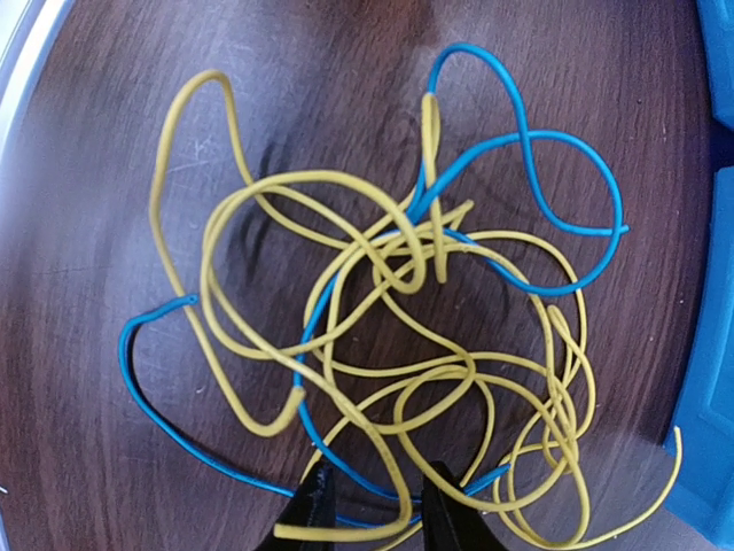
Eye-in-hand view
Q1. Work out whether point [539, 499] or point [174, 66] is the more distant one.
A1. Point [539, 499]

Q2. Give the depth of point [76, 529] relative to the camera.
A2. 9.4 cm

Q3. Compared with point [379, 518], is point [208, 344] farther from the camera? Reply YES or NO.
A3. NO

